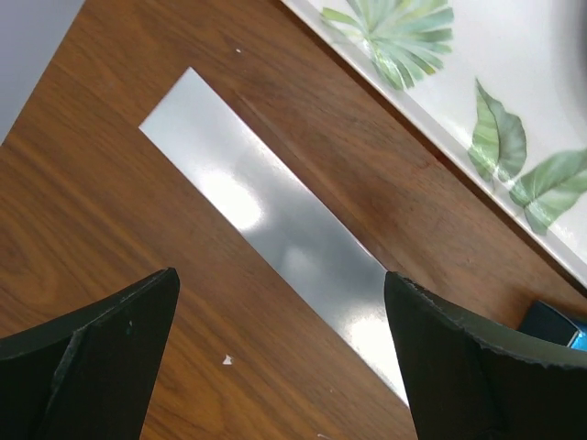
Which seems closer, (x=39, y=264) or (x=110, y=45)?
(x=110, y=45)

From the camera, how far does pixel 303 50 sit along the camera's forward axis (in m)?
0.211

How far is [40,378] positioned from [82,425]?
22 millimetres

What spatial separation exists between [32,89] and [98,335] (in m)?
0.238

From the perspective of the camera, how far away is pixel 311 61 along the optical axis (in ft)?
0.693

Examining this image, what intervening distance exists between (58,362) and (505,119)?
0.717 ft

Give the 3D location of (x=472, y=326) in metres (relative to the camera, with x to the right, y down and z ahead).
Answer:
(0.044, 0.026, 0.090)

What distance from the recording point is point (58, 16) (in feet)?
0.765

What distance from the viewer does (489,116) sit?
0.193 m

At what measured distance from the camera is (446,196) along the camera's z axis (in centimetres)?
20.9

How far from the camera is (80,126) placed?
24.2 centimetres

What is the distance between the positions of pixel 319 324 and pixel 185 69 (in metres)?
0.184

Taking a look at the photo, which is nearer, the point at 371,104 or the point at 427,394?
the point at 427,394

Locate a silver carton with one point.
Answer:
(276,221)

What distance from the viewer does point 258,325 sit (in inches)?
9.49

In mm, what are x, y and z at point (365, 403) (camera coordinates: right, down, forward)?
(44, 120, 236)

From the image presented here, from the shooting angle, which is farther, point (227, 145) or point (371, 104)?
point (371, 104)

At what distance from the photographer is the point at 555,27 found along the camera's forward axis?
7.16 inches
